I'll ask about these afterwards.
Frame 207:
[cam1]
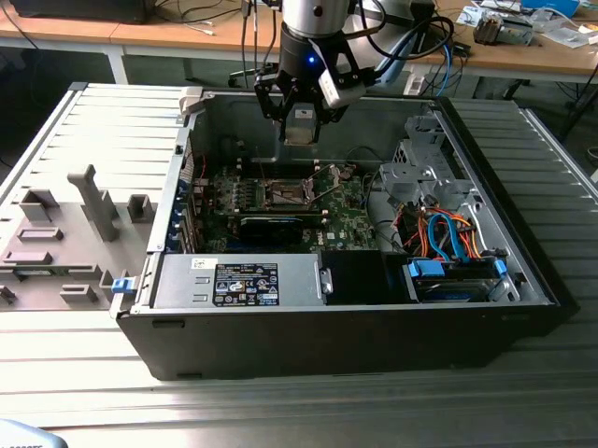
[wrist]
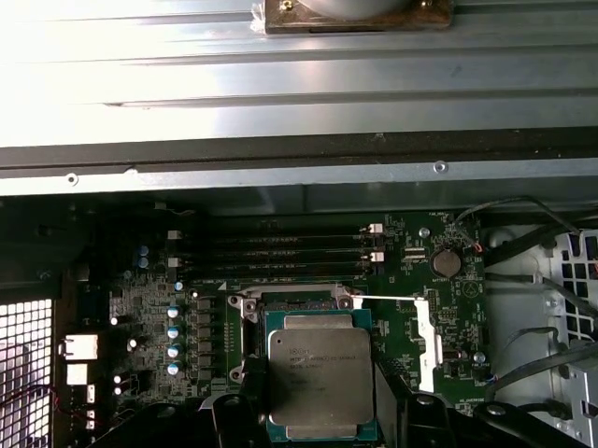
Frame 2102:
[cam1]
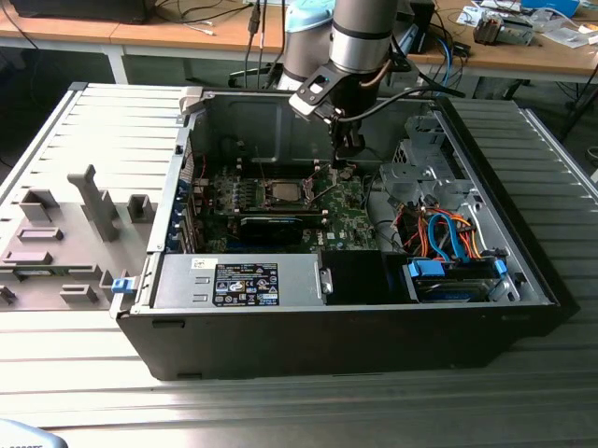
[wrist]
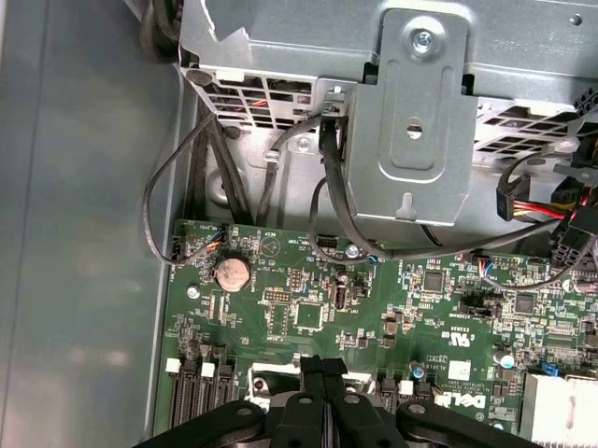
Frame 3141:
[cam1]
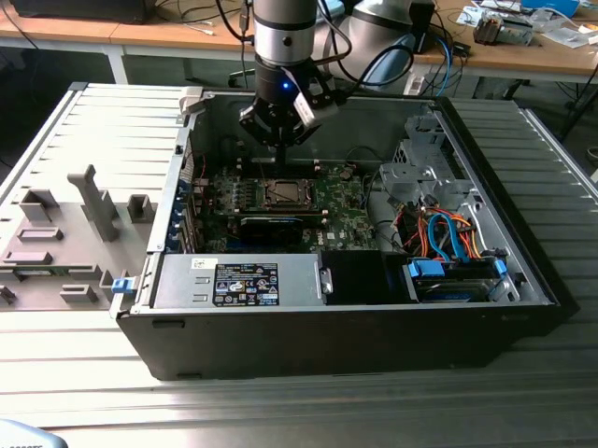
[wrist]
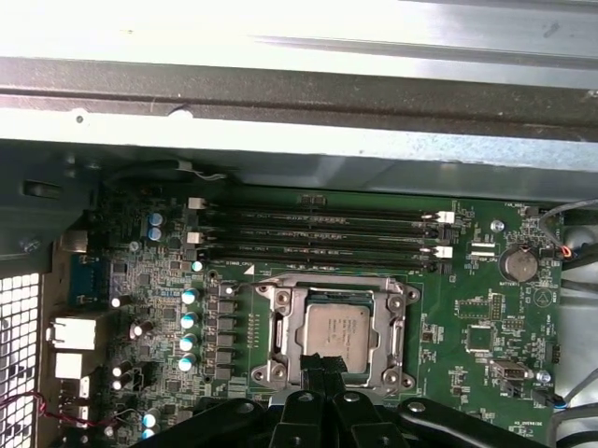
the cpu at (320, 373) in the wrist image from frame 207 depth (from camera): 6.0 inches.
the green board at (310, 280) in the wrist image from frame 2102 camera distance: 9.0 inches.
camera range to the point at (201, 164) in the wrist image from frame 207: 5.4 inches.
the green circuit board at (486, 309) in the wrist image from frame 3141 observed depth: 9.2 inches.
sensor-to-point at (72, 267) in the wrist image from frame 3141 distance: 8.6 inches.
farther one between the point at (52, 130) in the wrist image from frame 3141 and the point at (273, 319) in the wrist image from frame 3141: The point at (273, 319) in the wrist image from frame 3141.
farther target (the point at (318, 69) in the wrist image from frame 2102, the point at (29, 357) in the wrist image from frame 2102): The point at (318, 69) in the wrist image from frame 2102.
